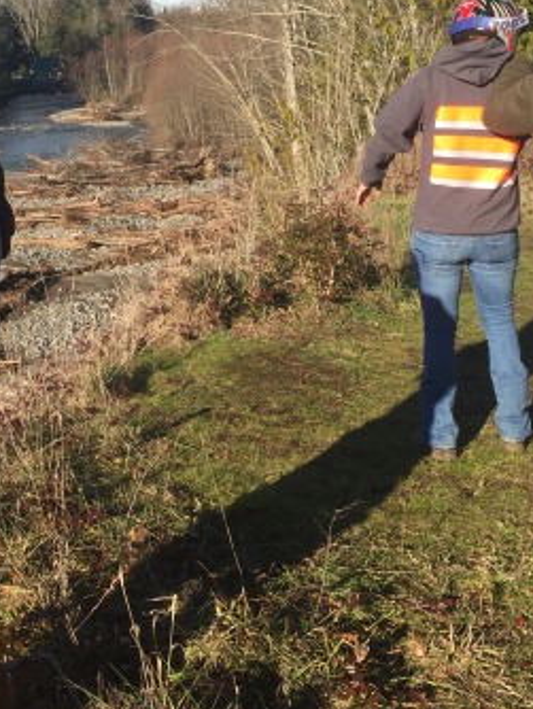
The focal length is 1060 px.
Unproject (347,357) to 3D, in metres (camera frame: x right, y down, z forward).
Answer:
(0.54, 0.02, 7.16)

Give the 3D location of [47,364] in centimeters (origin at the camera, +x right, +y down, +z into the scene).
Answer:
(-166, 7, 803)

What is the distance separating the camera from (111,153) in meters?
33.7

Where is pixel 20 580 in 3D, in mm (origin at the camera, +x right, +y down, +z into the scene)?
(-933, 852, 4063)

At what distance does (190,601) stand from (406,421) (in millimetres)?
2277

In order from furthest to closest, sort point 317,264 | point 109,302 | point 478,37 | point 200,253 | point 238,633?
point 109,302, point 200,253, point 317,264, point 478,37, point 238,633

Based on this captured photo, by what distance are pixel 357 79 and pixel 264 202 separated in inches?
159

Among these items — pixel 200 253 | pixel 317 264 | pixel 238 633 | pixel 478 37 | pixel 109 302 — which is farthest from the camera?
pixel 109 302

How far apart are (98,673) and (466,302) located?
5.84 metres

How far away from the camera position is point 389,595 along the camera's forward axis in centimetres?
392

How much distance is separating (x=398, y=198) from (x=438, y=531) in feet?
30.4

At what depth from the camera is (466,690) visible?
333 cm

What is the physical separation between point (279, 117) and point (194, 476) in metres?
8.44

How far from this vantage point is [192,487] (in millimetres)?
5069

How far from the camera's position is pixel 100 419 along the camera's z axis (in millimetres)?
6121

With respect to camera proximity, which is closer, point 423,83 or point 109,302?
point 423,83

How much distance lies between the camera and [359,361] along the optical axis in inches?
278

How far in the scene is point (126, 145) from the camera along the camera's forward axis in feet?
122

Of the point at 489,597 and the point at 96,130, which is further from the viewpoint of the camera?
the point at 96,130

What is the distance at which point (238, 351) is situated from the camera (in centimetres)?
742

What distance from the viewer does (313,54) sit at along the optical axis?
44.8ft

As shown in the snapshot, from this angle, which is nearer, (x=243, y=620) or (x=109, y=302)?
(x=243, y=620)

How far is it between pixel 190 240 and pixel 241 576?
945 cm
